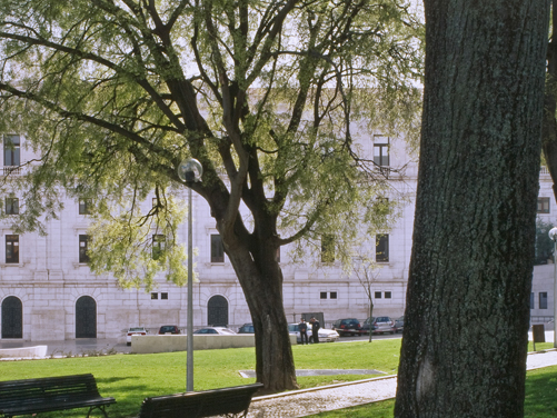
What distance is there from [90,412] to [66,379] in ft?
2.09

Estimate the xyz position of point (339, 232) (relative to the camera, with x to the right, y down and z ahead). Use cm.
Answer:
(149, 59, 1927)

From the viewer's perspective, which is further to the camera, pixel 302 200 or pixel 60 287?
pixel 60 287

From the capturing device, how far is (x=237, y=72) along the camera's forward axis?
566 inches

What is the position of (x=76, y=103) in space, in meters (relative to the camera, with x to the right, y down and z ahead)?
(-4.32, -2.25, 16.16)

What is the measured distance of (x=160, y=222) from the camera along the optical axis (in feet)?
72.2

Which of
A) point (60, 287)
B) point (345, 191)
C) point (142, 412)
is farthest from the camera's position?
point (60, 287)

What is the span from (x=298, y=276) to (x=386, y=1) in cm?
4030

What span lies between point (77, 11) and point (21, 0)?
4.37 ft

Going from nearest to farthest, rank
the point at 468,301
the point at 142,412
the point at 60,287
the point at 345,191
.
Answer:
the point at 468,301
the point at 142,412
the point at 345,191
the point at 60,287

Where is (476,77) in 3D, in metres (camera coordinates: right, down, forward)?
(1.50, -1.00, 6.04)

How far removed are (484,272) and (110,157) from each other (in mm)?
13319

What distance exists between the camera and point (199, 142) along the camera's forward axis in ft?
51.8

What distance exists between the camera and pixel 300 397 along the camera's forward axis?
14.6m

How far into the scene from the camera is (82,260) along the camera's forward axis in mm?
53555

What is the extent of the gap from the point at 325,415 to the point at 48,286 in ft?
144

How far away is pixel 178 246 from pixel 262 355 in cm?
940

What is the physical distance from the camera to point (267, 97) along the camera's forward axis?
17.0 meters

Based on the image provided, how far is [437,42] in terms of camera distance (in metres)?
6.27

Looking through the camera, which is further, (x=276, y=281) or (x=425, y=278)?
(x=276, y=281)

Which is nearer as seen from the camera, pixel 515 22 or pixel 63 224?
pixel 515 22

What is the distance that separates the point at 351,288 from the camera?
185 feet

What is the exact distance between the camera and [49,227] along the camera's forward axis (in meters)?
52.5
